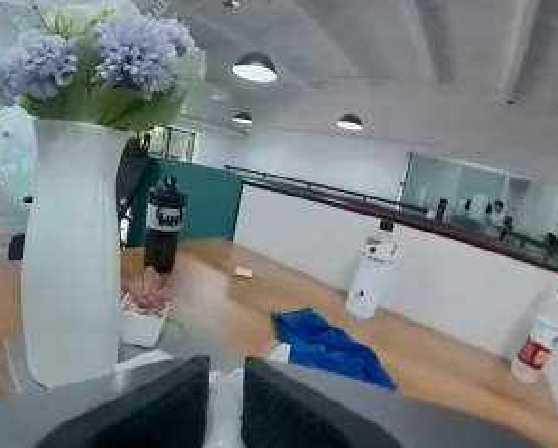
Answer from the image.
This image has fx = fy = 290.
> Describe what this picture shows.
A gripper's dark jaws point toward a wooden table in a bright indoor space, where a vase of flowers, some bottles, a small potted plant and a crumpled cloth are set out.
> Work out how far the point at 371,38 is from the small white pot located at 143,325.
4.83 m.
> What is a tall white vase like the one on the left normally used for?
Holding flowers
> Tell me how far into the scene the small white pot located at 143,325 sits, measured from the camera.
0.29 m.
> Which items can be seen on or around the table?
There is a white vase with flowers, a dark drink bottle, a small potted plant, a blue cloth, a white bottle and a bottle with a red label.
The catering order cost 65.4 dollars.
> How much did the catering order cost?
65.4 dollars
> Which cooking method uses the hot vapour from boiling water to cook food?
Steaming
